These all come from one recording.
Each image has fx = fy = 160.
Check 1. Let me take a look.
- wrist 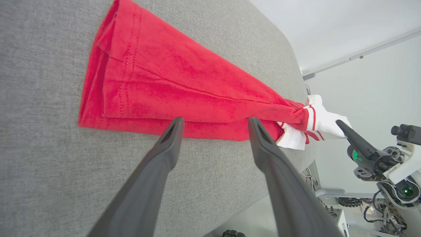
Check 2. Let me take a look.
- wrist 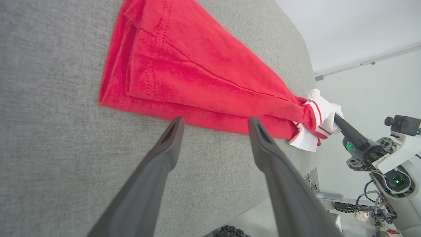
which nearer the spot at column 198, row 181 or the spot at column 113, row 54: The spot at column 113, row 54
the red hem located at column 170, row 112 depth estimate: 12.5 centimetres
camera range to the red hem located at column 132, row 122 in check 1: 12.7 centimetres
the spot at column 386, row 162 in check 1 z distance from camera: 26.9 centimetres
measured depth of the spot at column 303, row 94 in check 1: 51.7 centimetres
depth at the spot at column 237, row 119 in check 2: 17.8 centimetres
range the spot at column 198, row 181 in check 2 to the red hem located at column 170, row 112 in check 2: 7.8 centimetres
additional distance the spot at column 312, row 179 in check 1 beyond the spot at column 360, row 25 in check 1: 36.5 centimetres
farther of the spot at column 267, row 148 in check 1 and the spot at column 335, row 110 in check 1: The spot at column 335, row 110 in check 1
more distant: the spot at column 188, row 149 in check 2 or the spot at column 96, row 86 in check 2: The spot at column 188, row 149 in check 2
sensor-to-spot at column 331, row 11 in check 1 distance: 66.0 centimetres
